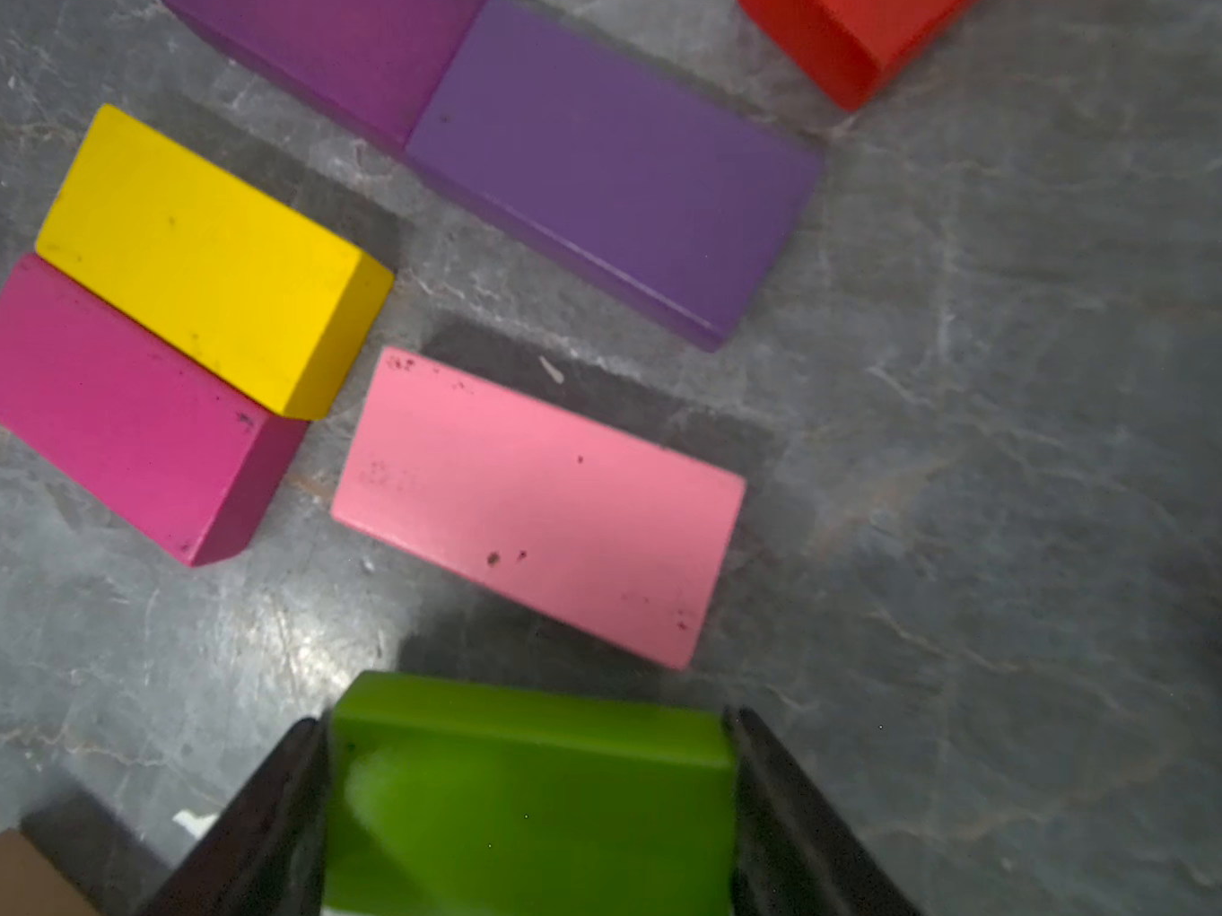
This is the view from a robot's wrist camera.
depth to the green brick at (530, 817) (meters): 0.09
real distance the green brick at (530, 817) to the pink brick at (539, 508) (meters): 0.04
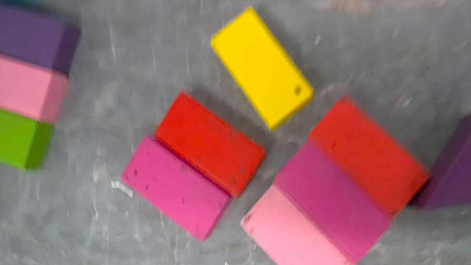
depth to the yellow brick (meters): 0.20
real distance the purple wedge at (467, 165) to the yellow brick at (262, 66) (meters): 0.11
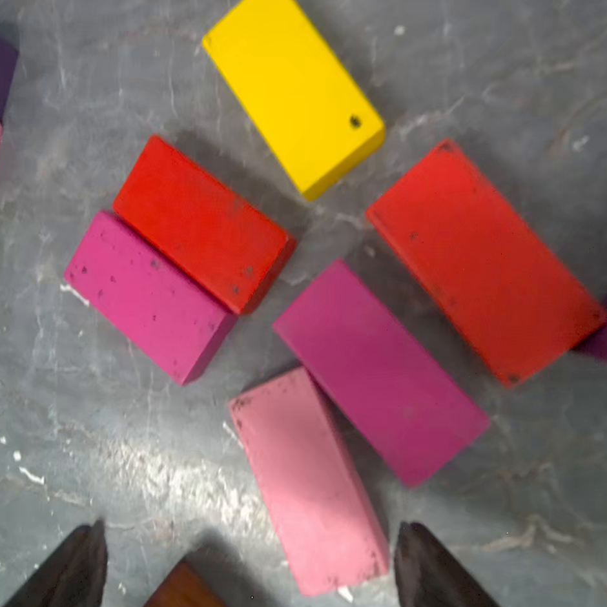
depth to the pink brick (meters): 0.13
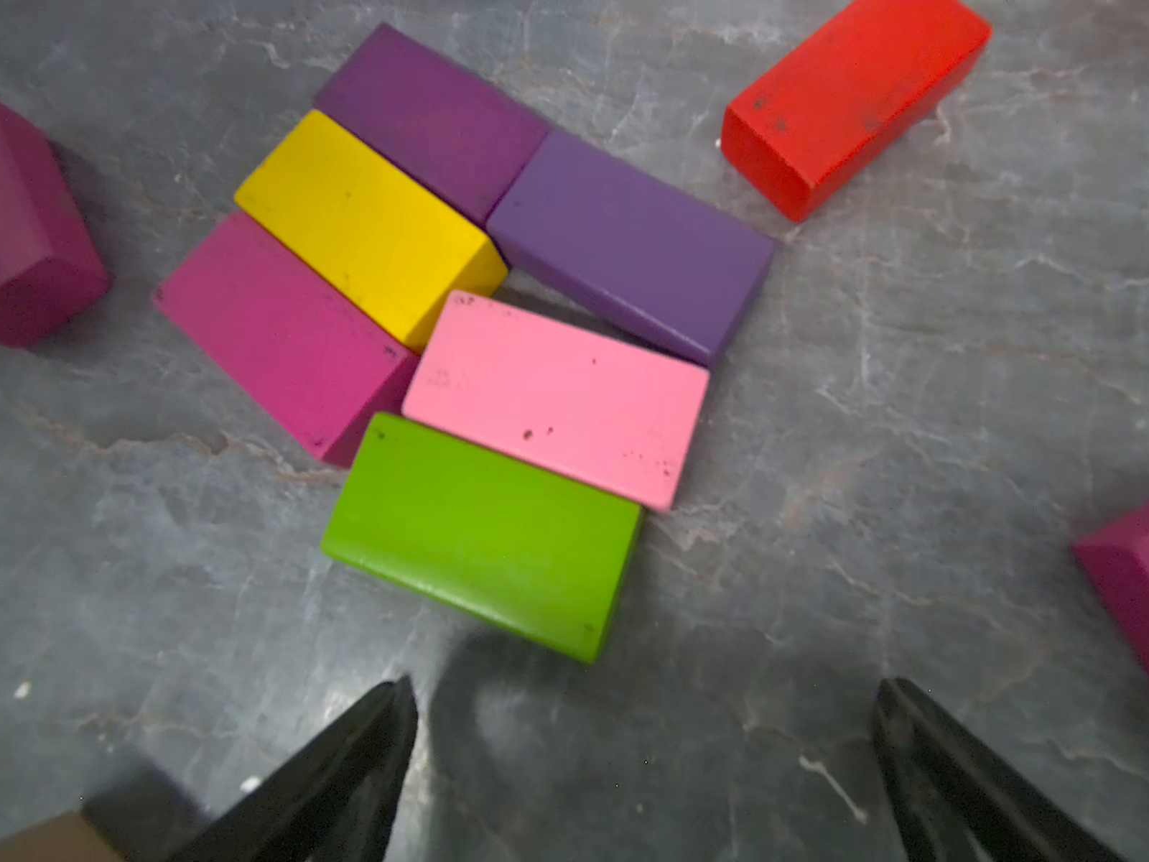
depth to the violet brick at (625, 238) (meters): 0.11
